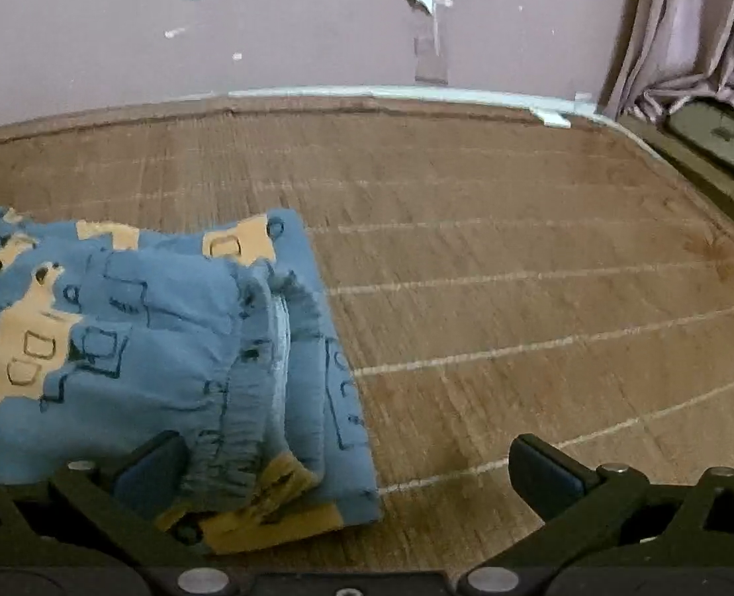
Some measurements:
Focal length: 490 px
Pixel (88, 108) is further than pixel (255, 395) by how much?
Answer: roughly 292mm
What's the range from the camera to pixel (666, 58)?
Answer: roughly 556mm
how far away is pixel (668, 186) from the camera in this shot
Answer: roughly 483mm
